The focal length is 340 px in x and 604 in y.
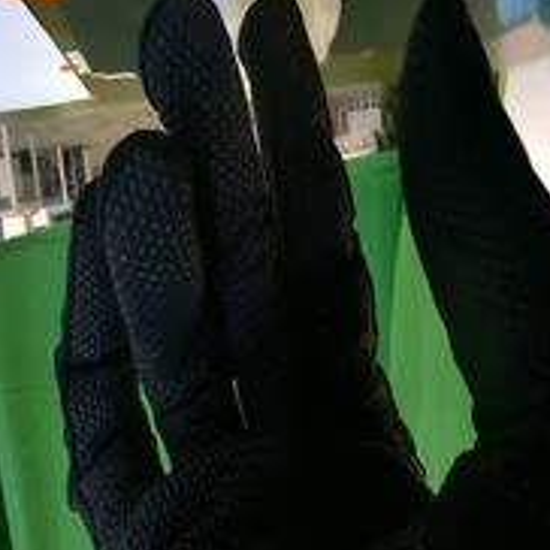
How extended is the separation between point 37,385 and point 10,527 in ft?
0.699

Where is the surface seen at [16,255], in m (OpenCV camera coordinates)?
(-0.576, -0.025, 0.783)

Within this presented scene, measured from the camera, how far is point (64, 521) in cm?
89.3

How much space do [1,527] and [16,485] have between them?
7.5 centimetres

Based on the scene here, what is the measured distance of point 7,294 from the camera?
0.778 m

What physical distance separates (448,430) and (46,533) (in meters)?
1.313

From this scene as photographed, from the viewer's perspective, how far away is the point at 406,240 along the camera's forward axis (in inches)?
43.84

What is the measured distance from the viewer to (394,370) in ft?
3.717

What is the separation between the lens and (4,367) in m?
0.787

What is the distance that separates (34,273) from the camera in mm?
805

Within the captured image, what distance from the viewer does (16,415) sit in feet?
2.659

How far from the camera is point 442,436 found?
1.271 meters

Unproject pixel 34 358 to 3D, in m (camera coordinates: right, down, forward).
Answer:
(-0.563, 0.110, 0.820)

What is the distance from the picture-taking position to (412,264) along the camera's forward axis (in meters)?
1.136

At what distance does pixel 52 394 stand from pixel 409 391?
1064 millimetres

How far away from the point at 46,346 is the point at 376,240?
913 millimetres

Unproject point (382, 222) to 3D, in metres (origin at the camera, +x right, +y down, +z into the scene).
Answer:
(0.343, -0.095, 1.077)
